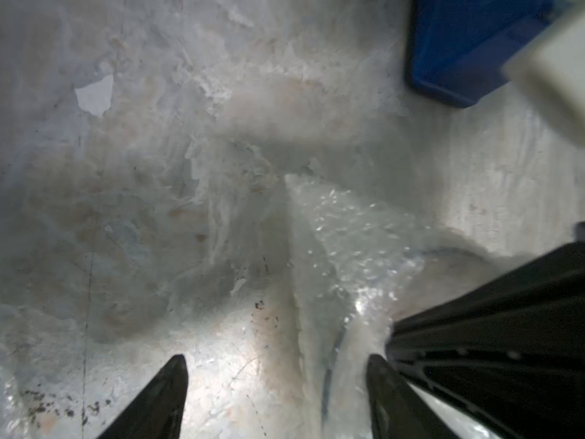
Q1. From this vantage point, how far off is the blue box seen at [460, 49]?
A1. 152 millimetres.

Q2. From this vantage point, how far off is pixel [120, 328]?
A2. 119 millimetres.

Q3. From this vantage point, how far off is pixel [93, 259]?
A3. 115 millimetres.

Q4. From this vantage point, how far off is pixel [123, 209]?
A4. 120 millimetres.

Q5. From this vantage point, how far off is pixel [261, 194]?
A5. 146 millimetres.

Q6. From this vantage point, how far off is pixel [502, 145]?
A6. 226 millimetres.

